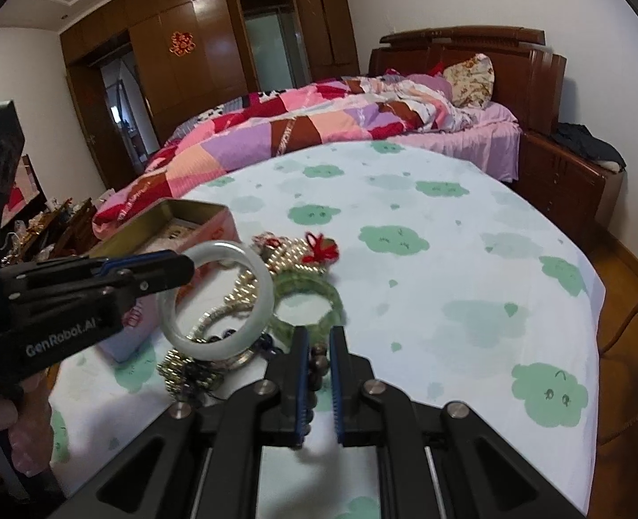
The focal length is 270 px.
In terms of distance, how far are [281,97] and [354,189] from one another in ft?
3.438

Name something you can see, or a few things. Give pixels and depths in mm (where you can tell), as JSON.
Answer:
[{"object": "red knotted charm", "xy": [321, 247], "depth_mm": 268}, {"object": "green bangle", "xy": [308, 301]}]

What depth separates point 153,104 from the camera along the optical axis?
2391mm

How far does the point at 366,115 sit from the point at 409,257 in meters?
0.974

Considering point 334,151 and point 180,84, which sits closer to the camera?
point 334,151

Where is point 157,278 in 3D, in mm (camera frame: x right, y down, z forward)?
(-87, 10, 129)

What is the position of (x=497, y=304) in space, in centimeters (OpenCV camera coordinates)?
(13.7, 3.3, 17.4)

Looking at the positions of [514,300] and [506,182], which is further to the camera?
[506,182]

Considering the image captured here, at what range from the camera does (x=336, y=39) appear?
256.2 cm

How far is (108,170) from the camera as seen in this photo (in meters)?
2.611

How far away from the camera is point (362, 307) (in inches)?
8.09

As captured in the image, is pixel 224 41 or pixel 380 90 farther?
pixel 224 41

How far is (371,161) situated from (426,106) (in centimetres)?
87.1

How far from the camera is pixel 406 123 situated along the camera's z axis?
99.4 cm

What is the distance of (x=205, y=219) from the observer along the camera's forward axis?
1.091 ft

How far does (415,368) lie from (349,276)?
0.336ft

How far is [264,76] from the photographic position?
3234 millimetres

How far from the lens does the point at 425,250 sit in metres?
0.241
